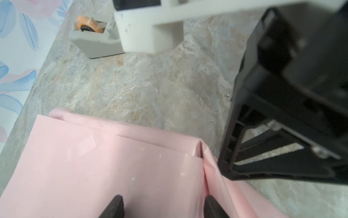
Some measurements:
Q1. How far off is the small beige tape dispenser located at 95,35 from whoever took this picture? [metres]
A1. ~0.27 metres

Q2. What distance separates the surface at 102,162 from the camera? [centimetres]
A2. ~12 centimetres

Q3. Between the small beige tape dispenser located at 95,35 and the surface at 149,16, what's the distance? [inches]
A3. ~10 inches

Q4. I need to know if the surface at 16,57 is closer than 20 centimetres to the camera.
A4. no

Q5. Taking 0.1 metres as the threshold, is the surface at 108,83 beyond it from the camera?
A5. yes

